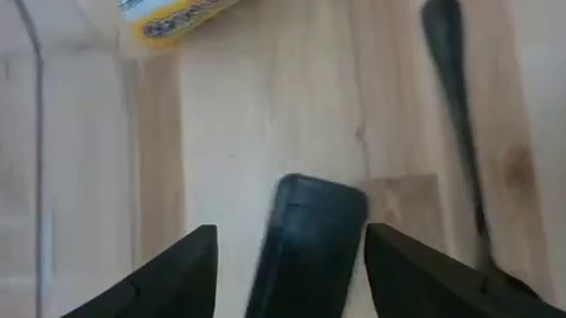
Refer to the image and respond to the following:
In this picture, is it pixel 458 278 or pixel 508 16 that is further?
pixel 508 16

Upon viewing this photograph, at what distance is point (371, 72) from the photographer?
22.4 cm

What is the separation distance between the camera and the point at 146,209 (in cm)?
23.4

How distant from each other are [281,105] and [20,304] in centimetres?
19.3

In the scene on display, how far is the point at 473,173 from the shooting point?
0.208 meters

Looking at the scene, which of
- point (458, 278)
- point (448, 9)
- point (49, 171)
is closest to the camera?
point (458, 278)

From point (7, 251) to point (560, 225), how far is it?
0.986 feet

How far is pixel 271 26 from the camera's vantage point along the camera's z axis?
237 millimetres

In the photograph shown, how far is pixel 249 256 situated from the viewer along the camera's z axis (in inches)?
8.69

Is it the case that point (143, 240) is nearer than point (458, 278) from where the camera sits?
No

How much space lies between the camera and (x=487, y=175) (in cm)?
20.7

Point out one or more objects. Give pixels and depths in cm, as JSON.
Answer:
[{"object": "small black block", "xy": [308, 269], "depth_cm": 13.3}, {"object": "black spoon", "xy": [458, 127], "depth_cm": 21.2}]

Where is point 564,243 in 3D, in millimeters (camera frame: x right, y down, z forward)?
(129, 39, 198)

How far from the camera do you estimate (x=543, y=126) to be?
0.206m

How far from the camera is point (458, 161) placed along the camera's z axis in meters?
0.210

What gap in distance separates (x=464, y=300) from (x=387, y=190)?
0.149 metres

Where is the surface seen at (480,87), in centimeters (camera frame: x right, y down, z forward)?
(9.8, -3.5, 21.4)

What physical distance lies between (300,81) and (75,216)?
0.498 feet
